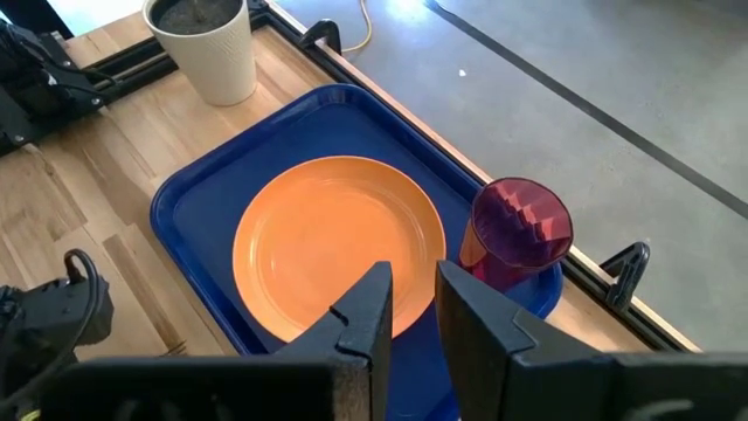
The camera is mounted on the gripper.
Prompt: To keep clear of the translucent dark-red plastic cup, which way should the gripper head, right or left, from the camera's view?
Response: left

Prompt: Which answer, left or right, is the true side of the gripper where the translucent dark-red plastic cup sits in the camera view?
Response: right

